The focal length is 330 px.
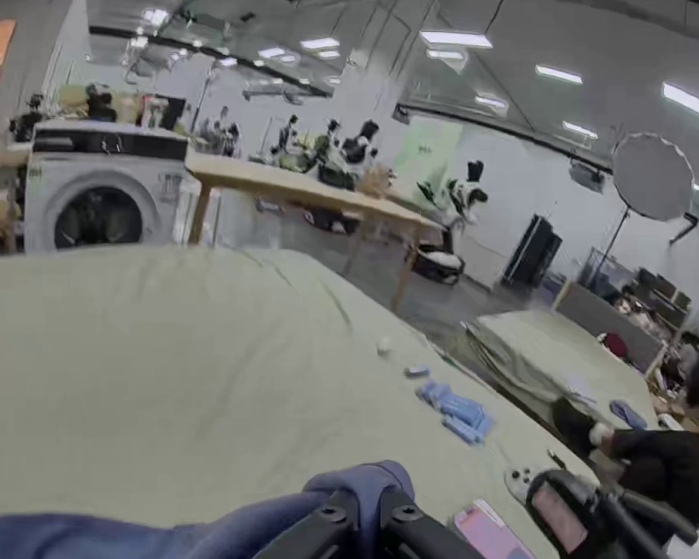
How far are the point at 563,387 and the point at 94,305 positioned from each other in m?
1.580

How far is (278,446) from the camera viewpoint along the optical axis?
1.193 feet

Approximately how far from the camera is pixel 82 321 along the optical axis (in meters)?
0.431

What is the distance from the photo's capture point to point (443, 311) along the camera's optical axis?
2988 mm

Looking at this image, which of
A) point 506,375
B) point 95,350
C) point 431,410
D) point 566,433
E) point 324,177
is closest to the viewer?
point 95,350

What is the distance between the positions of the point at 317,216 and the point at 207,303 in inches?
147.55

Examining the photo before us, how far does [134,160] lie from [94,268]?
1.907ft

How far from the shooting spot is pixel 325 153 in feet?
17.161

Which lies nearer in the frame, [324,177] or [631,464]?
[631,464]

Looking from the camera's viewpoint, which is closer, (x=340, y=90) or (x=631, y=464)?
(x=631, y=464)

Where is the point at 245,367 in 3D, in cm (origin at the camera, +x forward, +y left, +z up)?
(48.3, 16.0, -13.0)

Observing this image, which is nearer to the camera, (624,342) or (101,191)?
(101,191)

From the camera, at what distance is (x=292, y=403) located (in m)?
0.444

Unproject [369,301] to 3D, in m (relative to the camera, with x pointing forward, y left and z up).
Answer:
(0.926, -0.055, -0.060)

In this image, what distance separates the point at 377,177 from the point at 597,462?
2218 mm

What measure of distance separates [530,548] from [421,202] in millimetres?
4190

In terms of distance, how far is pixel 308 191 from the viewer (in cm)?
149.8

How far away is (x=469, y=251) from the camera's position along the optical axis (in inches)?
184.41

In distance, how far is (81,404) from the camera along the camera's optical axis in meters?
0.300

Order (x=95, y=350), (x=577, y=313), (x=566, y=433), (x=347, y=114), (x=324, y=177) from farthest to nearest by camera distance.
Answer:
(x=347, y=114) → (x=577, y=313) → (x=324, y=177) → (x=566, y=433) → (x=95, y=350)

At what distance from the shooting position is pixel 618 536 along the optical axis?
3.40 inches

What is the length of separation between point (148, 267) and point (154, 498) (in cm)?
55.6

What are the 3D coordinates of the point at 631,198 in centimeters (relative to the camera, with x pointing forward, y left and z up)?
(213.6, -232.9, 81.6)
